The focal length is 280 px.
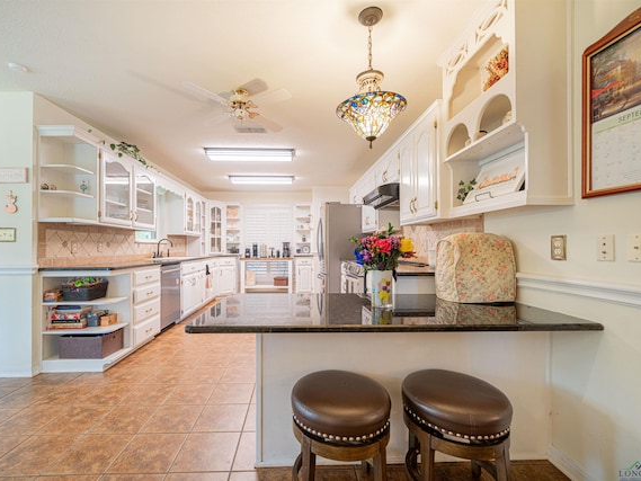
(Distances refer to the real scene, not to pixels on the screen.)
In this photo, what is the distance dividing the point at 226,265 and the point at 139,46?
4.62m

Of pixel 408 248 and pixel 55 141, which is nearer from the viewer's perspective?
pixel 408 248

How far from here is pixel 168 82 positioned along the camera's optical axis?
86.5 inches

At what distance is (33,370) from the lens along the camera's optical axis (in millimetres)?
2335

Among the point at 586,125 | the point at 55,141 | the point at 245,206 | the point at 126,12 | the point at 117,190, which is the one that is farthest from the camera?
the point at 245,206

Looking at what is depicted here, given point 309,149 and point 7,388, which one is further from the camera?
point 309,149

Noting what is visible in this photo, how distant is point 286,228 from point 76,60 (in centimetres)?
490

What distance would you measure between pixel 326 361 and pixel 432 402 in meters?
0.52

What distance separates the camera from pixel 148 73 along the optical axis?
2082 mm

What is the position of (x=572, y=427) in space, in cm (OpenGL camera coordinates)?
(123, -92, -140)

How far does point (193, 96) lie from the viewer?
236 centimetres

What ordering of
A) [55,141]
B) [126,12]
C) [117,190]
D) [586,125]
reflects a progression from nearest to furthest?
[586,125] < [126,12] < [55,141] < [117,190]

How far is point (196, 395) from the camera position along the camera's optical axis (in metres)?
2.11

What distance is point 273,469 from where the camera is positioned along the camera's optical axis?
1.42 metres

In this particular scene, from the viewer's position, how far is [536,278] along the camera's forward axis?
1.52 m

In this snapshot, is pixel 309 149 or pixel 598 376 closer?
pixel 598 376

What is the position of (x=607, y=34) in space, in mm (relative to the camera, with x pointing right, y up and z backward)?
(1184, 853, -1191)

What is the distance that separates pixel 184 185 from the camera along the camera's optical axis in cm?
511

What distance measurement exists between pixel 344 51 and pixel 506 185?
4.41 feet

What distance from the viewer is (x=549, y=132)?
4.46 ft

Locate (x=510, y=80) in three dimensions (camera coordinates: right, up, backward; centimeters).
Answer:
(91, 77, -137)

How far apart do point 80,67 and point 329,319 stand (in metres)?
2.60

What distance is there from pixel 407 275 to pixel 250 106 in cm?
180
